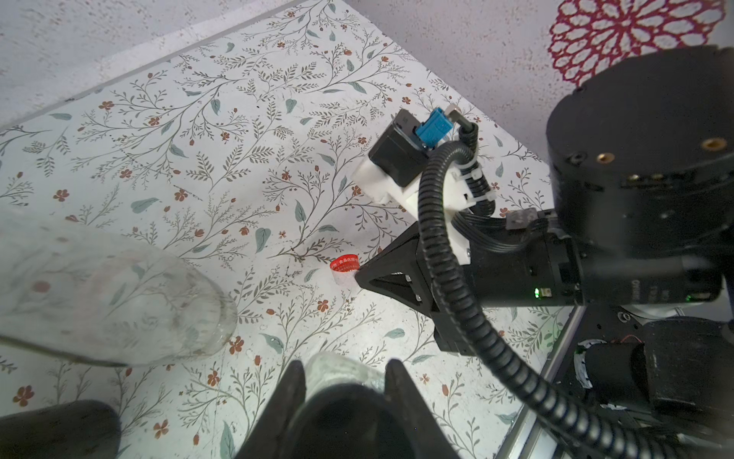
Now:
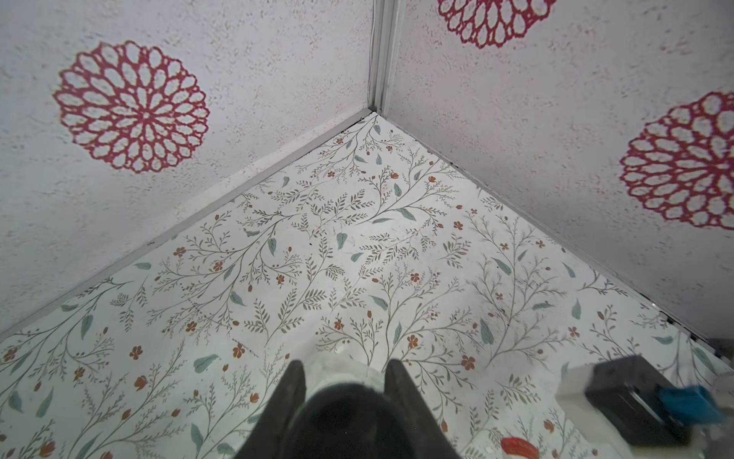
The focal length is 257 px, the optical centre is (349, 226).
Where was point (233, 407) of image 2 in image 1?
[177, 240]
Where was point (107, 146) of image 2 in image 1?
out of view
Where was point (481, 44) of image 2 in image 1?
out of view
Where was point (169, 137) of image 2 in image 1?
out of view
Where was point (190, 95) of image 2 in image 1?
out of view
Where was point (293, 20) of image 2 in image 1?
out of view
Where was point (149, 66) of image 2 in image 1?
out of view
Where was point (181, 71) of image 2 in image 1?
out of view
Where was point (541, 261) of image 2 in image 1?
hidden
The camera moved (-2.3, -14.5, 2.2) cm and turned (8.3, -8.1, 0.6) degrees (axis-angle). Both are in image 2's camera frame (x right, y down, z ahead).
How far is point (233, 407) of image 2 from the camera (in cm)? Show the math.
In image 1: (177, 240)
Lens distortion: small, but non-square pixels can throw off triangulation
Depth: about 32.0 cm
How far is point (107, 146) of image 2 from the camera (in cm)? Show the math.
In image 1: out of view, so can't triangulate
Depth: about 34.2 cm
